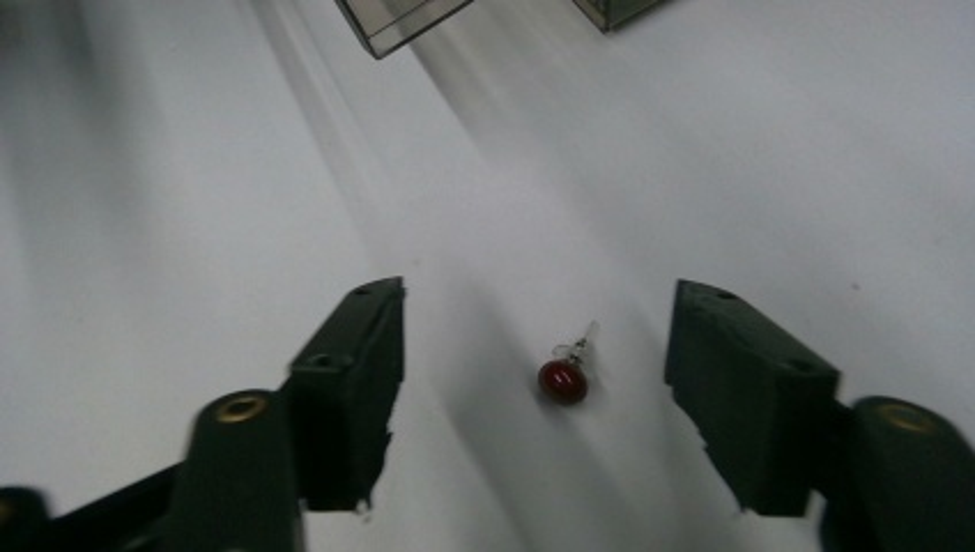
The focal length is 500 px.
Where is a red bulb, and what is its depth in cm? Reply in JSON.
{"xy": [564, 385], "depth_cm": 11.3}
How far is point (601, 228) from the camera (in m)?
0.129
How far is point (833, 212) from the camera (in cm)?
12.0
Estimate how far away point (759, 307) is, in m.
0.115
